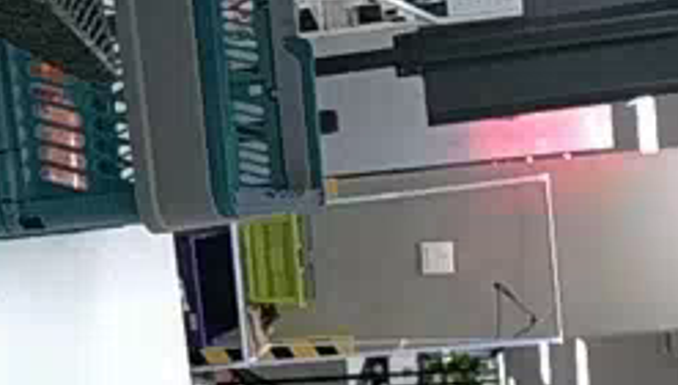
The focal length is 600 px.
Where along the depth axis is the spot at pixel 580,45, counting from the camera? 1.57 m
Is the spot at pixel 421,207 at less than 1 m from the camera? nope
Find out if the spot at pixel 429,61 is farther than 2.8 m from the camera nope
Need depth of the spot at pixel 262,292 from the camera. 2.12 m
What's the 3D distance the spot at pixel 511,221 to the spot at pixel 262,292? 0.98 m
